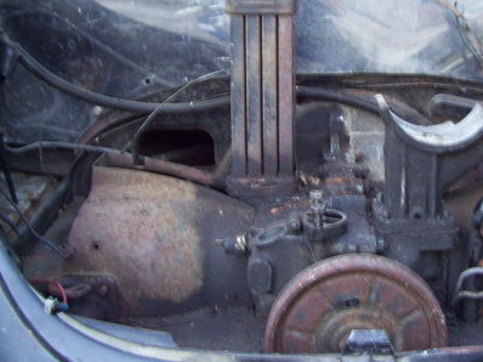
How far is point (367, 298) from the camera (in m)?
0.76
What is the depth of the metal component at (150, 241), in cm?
92.0
